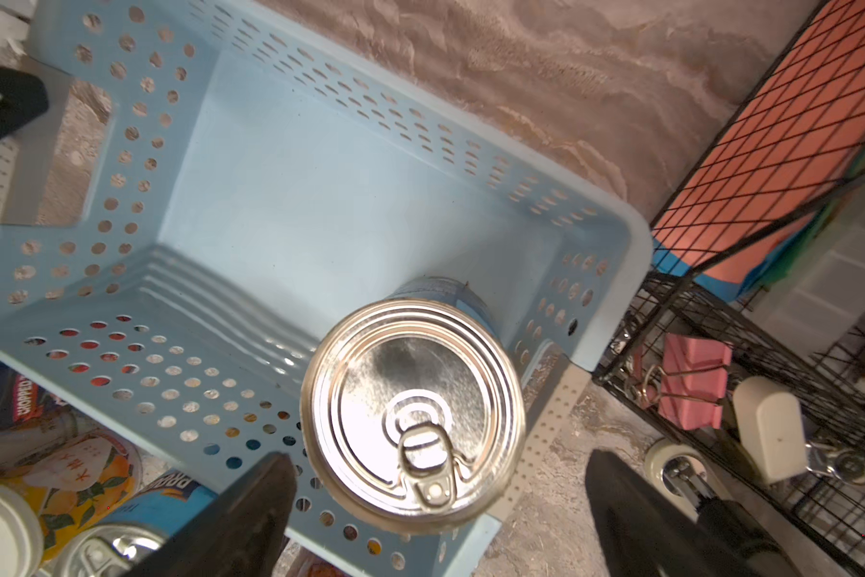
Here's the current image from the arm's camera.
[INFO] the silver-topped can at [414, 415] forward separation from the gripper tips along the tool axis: 1.1 in.
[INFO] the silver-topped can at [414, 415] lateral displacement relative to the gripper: Left 0.5 in.
